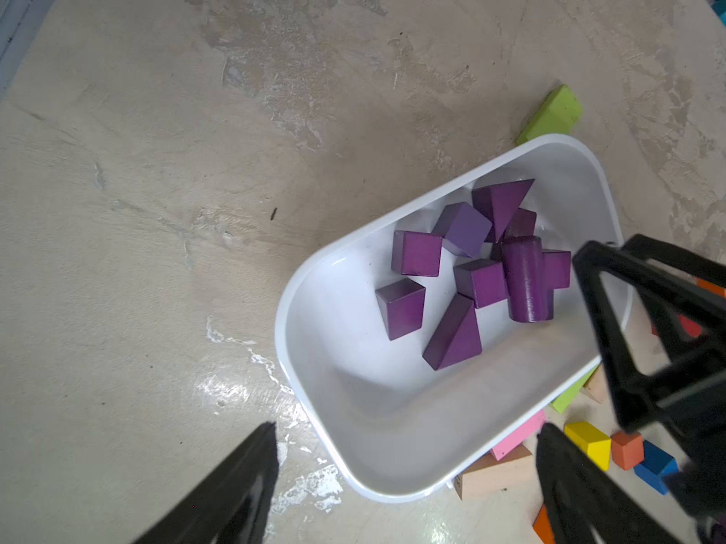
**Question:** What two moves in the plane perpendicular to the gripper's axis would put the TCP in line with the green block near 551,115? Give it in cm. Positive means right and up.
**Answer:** 12, 8

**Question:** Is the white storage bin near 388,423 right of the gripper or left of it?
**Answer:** left

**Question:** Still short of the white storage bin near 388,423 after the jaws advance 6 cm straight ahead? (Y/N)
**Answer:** Y

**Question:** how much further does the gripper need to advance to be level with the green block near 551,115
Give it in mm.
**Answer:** 219

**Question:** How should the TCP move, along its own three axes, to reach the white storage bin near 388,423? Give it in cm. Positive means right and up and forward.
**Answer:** -2, -13, 10

